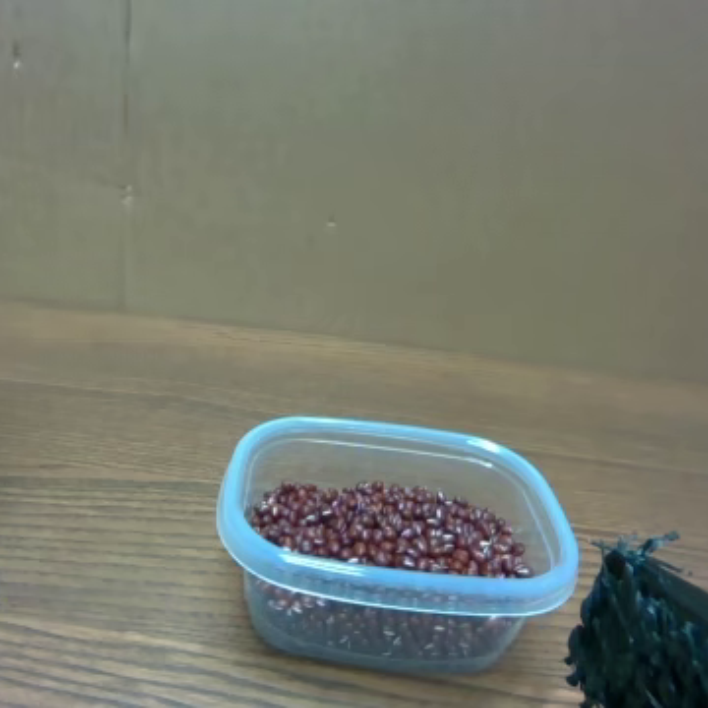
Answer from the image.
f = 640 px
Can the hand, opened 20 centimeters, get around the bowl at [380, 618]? Yep
